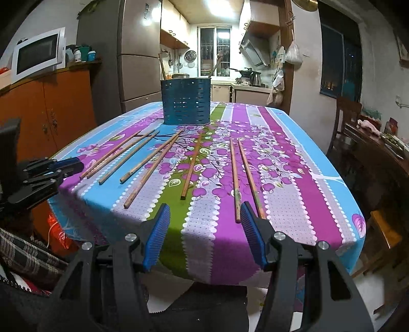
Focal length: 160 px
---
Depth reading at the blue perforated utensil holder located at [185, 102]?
About 41.8 cm.
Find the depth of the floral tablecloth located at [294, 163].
About 27.6 cm.
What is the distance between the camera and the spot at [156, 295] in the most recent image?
About 59.4 cm.
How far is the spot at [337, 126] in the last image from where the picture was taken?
About 130.6 cm.
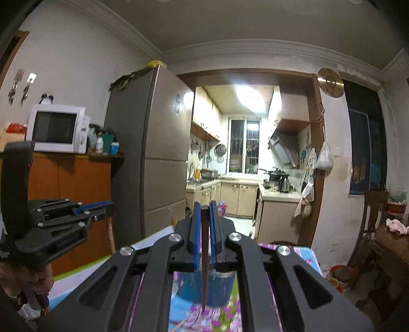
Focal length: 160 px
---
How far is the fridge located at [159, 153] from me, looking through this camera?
About 106.0 cm.
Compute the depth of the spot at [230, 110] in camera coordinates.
About 332.6 cm.
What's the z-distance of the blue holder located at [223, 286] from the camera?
About 28.8 cm.
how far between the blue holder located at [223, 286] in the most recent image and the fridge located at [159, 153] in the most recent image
About 93.5 cm.
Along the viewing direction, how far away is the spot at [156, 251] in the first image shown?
About 8.0 cm.
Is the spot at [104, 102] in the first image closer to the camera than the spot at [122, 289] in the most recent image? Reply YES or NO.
NO.
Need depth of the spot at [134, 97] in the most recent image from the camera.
About 101.4 cm.
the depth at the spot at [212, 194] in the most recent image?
About 264.2 cm.
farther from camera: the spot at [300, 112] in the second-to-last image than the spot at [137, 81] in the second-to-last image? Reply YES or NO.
YES.
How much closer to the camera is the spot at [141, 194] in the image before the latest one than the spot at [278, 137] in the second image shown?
193.9 cm.
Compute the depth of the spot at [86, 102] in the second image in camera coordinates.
About 94.2 cm.
